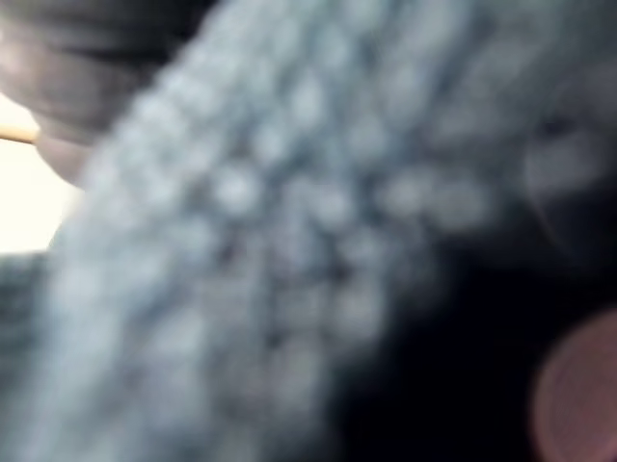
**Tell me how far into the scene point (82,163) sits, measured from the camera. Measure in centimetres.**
11.9

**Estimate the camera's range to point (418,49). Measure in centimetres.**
4.5

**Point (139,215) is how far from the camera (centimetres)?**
6.3

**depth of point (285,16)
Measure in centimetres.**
6.1

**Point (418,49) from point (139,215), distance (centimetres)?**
6.1

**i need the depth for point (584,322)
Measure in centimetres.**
3.7

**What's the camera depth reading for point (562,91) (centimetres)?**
3.8

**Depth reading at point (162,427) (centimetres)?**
4.5

